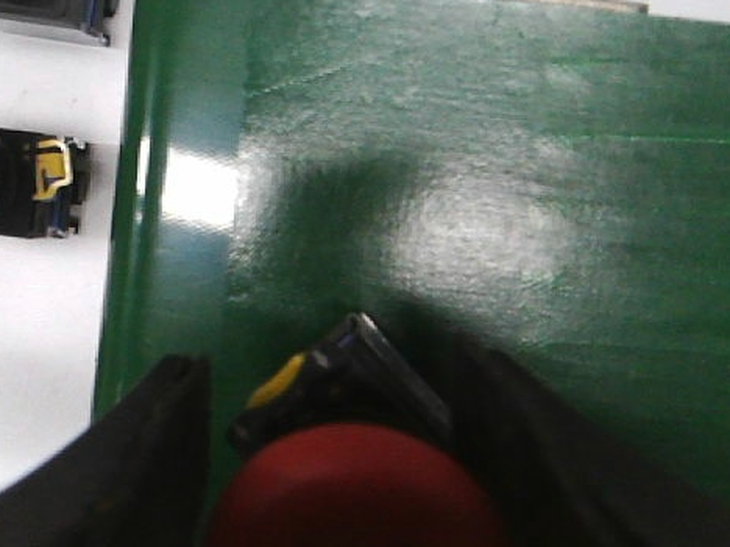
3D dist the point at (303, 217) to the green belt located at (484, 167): 41 mm
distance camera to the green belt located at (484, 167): 166 mm
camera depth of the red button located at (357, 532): 98 mm
